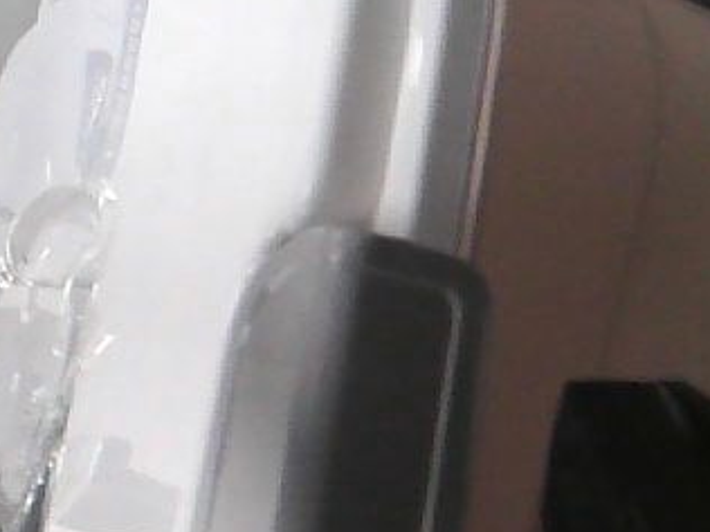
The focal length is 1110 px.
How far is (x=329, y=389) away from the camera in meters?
0.11

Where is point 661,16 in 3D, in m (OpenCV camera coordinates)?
(0.044, -0.036, 0.163)

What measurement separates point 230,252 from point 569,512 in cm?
5.3

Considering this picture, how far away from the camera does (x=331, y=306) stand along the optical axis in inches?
4.39

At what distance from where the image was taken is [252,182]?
0.14m

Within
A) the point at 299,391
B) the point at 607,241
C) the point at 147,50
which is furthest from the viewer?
the point at 147,50

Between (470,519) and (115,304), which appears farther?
(115,304)

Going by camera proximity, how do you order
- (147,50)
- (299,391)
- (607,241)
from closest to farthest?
(299,391) → (607,241) → (147,50)

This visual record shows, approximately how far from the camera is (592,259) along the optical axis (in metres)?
0.14

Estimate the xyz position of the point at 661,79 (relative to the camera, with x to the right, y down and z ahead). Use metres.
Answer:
(0.041, -0.026, 0.155)

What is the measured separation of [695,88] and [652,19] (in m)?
0.01

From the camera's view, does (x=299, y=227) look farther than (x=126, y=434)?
No

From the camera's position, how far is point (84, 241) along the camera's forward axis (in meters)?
0.20

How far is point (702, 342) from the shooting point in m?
0.16

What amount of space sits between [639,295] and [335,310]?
5.5 cm

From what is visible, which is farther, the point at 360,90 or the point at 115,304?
the point at 115,304

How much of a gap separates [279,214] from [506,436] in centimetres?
3.6

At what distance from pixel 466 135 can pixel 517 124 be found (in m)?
0.01

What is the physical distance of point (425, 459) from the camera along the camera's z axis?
0.368 feet

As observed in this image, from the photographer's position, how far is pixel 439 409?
0.370ft

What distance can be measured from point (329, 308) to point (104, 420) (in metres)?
0.07

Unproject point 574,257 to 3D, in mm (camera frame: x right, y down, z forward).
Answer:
(27, -1, 142)

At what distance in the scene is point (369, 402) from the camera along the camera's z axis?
10.9 cm
